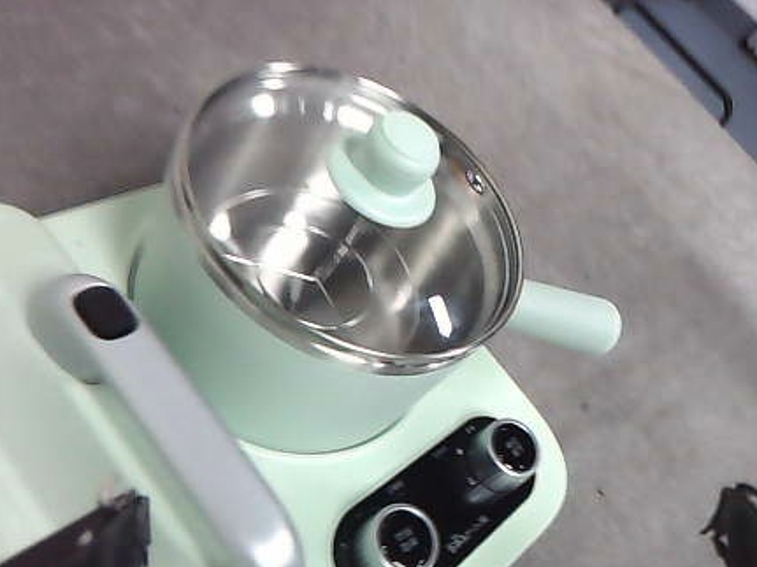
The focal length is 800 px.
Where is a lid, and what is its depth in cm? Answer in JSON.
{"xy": [425, 264], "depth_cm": 37.7}
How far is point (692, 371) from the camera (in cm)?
63.8
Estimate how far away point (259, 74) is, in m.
0.347
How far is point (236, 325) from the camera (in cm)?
30.2
